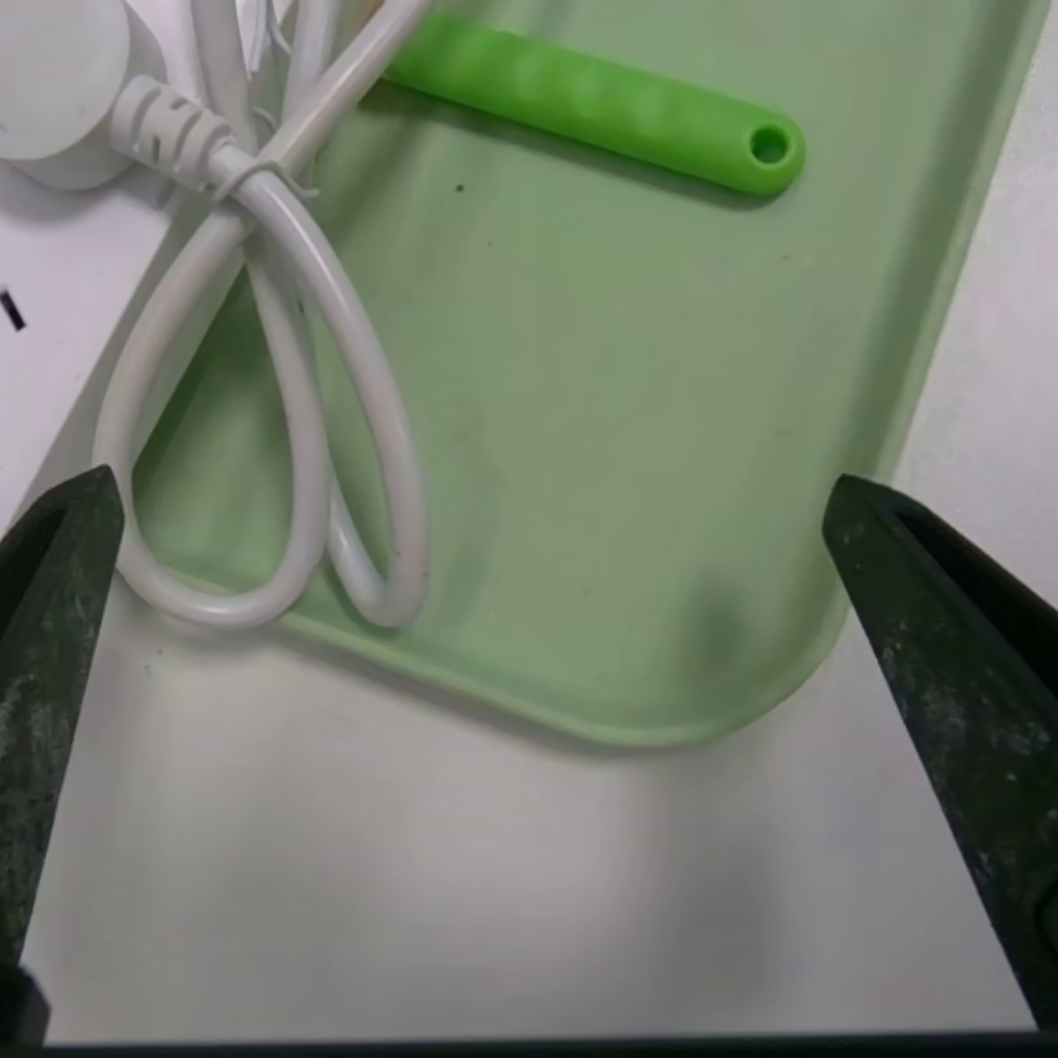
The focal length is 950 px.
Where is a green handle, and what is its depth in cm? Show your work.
Pixel: (678, 127)
Edges: (587, 143), (612, 63)
Size in the image = sqrt((612 - 587)^2 + (143 - 63)^2) = 84 px
True size: about 1.4 cm
Distance from the camera = focal length * true size / size in the image = 950 * 1.4 / 84 = 15.8 cm
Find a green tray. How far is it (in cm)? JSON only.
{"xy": [659, 335], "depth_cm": 16.8}
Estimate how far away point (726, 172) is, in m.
0.163
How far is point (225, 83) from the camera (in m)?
0.138
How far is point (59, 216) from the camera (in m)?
0.145
